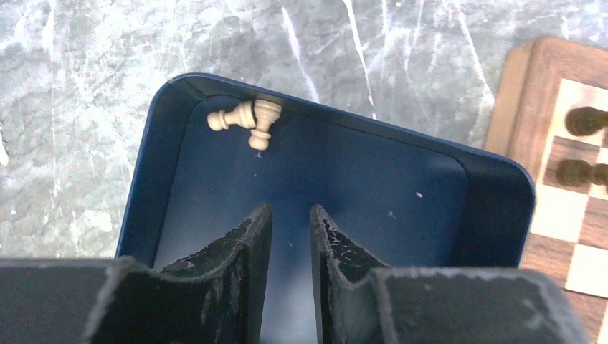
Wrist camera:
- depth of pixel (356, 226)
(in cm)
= 19.8
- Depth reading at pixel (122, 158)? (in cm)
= 18.9
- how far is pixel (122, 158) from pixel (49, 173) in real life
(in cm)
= 4.5
